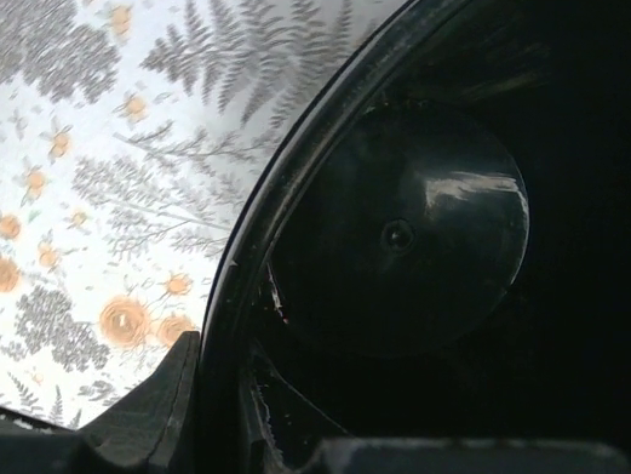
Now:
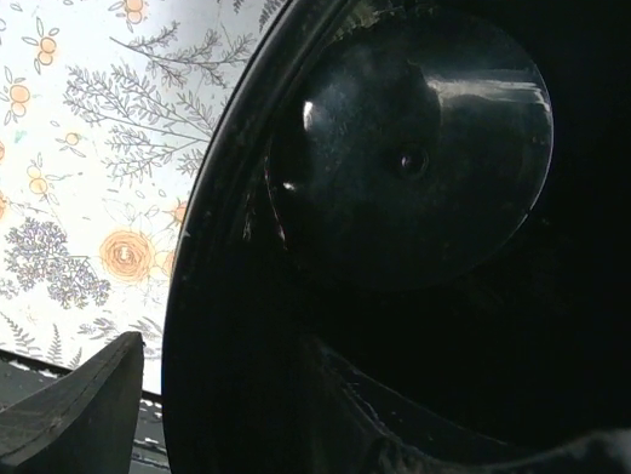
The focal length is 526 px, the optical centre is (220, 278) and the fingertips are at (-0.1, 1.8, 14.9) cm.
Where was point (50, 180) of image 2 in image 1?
[58, 253]
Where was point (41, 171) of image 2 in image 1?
[51, 246]
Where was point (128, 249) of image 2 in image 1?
[126, 316]
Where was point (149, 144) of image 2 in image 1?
[146, 224]
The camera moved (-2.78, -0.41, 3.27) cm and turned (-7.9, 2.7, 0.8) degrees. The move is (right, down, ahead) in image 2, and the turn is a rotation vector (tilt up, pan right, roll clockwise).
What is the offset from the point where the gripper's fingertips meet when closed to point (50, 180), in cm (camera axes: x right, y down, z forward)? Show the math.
Match in image 1: (58, 253)
Lens distortion: small
Corrected for the turn = (58, 253) rotated by (7.9, -2.7, -0.8) degrees = (27, 181)
Parallax in x = 27 − 50 = -23 px
Pixels from centre = 27 − 220 = -193 px
Depth = (focal length × move right − pixels from centre × move ahead) ÷ parallax = (526 × (-2.78) − (-193) × 3.27) ÷ (-23) = (-1462.28 − (-631.11)) ÷ (-23) = -831.17 ÷ (-23) = 36.1 cm
Right of the camera = (x − centre x) × depth ÷ focal length = (50 − 220) × 36.1 ÷ 526 = -11.7 cm
Down from the camera = (y − centre y) × depth ÷ focal length = (180 − 278) × 36.1 ÷ 526 = -6.7 cm
Offset = (right, down, depth) − fingertips = (-11.7, -6.7, 36.1) − (-0.1, 1.8, 14.9) = (-11.6, -8.5, 21.2) cm
Is that point where the fingertips would close? no
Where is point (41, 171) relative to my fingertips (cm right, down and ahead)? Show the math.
Match in image 1: (51, 246)
Lens distortion: small
Corrected for the turn = (51, 246) rotated by (7.9, -2.7, -0.8) degrees = (19, 174)
Parallax in x = 19 − 41 = -22 px
Pixels from centre = 19 − 220 = -201 px
Depth = (focal length × move right − pixels from centre × move ahead) ÷ parallax = (526 × (-2.78) − (-201) × 3.27) ÷ (-22) = (-1462.28 − (-657.27)) ÷ (-22) = -805.01 ÷ (-22) = 36.6 cm
Right of the camera = (x − centre x) × depth ÷ focal length = (41 − 220) × 36.6 ÷ 526 = -12.5 cm
Down from the camera = (y − centre y) × depth ÷ focal length = (171 − 278) × 36.6 ÷ 526 = -7.4 cm
Offset = (right, down, depth) − fingertips = (-12.5, -7.4, 36.6) − (-0.1, 1.8, 14.9) = (-12.4, -9.2, 21.7) cm
Is that point where the fingertips would close? no
